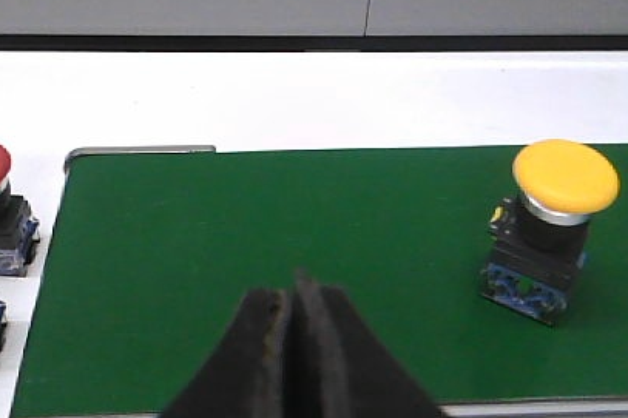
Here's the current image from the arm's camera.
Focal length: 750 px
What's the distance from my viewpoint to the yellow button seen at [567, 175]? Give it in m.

About 0.297 meters from the camera.

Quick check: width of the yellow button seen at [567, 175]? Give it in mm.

Somewhere near 39 millimeters.

